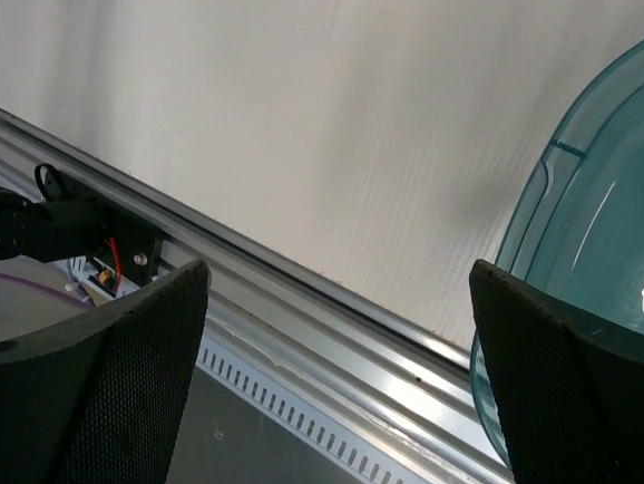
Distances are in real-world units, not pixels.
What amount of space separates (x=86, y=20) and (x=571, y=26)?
18.61 inches

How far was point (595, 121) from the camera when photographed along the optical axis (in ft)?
0.630

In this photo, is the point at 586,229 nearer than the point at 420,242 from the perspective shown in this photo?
Yes

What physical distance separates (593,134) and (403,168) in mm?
142

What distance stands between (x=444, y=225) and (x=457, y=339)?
3.32 inches

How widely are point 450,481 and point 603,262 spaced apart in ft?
0.663

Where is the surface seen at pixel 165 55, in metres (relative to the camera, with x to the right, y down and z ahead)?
(-0.151, -0.180, 0.423)

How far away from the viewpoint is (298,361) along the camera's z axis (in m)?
0.389

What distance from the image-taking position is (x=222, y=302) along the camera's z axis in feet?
1.409

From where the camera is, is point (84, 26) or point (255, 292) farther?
point (84, 26)

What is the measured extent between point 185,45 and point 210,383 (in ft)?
1.089

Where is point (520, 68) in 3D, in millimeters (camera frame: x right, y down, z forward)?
(127, -111, 272)

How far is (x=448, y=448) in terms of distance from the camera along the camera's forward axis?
331 millimetres

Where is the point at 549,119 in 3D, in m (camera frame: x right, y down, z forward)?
(0.144, -0.077, 0.268)

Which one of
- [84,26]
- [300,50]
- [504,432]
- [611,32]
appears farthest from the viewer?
[84,26]

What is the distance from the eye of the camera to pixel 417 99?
12.14 inches

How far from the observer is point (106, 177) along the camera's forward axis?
506 mm

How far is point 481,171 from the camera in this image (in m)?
0.292

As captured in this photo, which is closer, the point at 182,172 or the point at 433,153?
the point at 433,153

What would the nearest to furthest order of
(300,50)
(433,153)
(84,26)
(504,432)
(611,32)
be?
(504,432) < (611,32) < (433,153) < (300,50) < (84,26)

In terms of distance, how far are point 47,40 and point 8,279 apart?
325mm

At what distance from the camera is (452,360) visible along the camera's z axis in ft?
1.054

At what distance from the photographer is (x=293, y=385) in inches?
15.63
